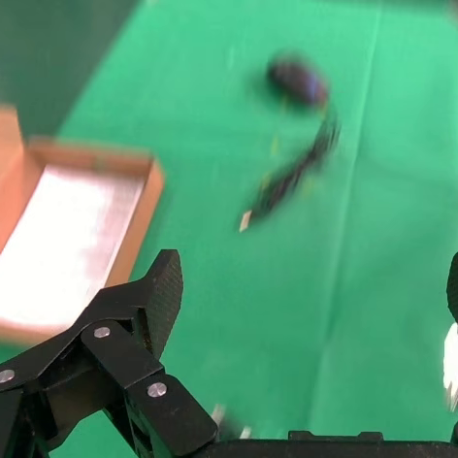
[request] I'd like to know the width of the mouse.
[reply] 48 mm
[request] Give the true size of the mouse along its longest axis.
[reply] 91 mm
[request] In this picture, how far from the camera is the mouse?
[reply] 564 mm
